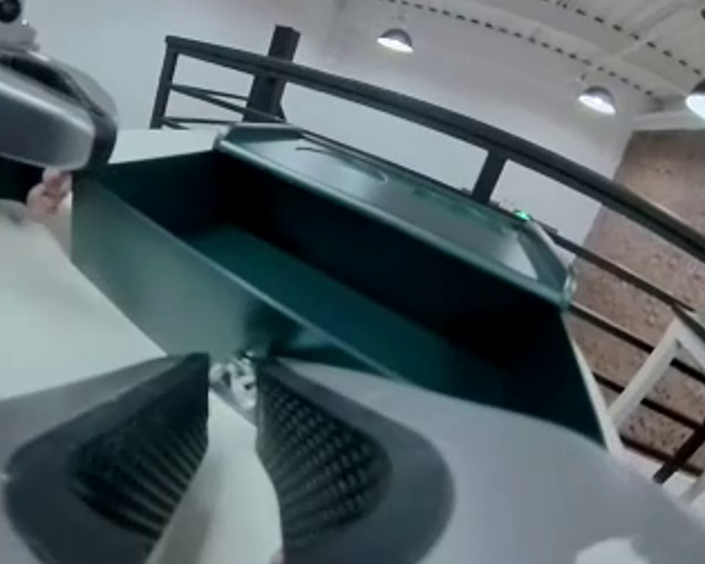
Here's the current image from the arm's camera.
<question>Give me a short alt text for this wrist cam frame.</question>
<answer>A robot gripper's dark ribbed fingers reach toward a dark green open-topped bin on a pale surface, with a black railing behind.</answer>
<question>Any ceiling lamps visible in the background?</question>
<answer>Yes, hanging near the top right.</answer>
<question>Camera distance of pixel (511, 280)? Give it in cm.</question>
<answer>17.1 cm</answer>
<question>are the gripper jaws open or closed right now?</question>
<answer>The jaws are open, with a gap between the two fingers.</answer>
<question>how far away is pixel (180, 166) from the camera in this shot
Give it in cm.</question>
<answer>18.9 cm</answer>
